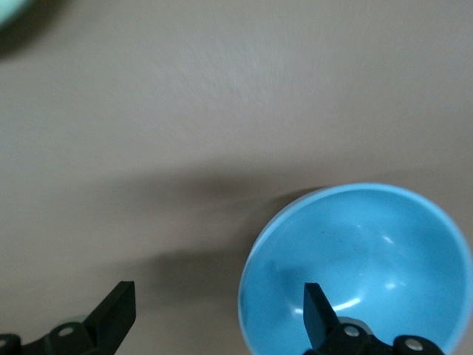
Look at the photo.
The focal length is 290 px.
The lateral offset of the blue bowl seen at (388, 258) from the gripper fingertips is 12 cm to the right.
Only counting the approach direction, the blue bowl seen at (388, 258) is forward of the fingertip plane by 4 cm.
